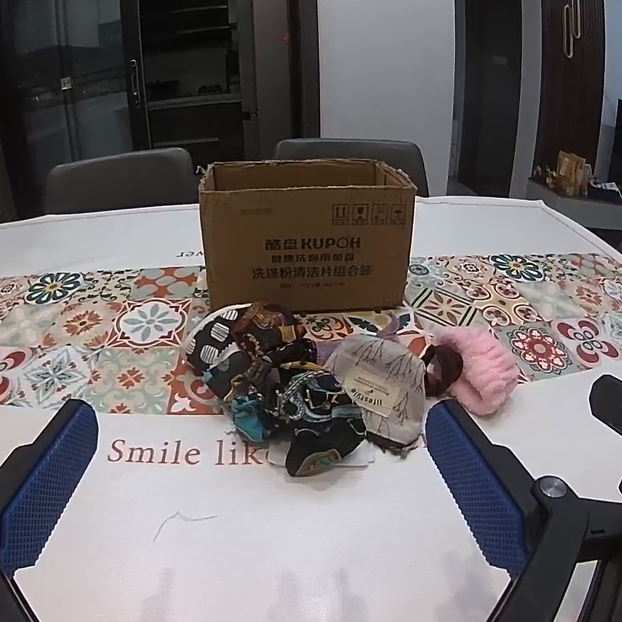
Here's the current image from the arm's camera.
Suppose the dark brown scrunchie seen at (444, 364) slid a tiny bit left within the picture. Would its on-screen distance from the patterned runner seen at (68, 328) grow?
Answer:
no
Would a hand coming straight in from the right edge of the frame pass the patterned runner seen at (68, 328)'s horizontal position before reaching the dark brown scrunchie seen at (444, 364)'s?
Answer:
no
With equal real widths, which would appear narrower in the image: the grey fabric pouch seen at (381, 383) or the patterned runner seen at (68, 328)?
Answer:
the patterned runner
